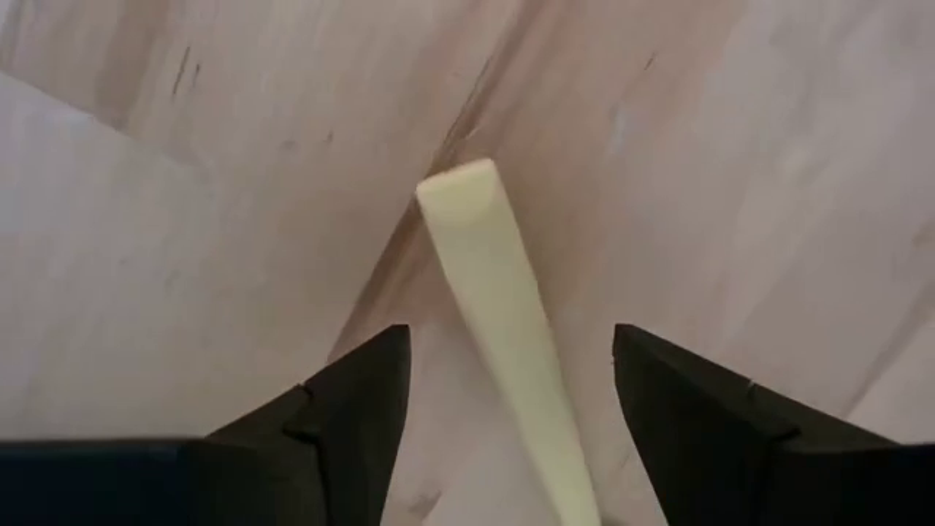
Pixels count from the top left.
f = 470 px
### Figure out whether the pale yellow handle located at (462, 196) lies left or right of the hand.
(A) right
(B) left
B

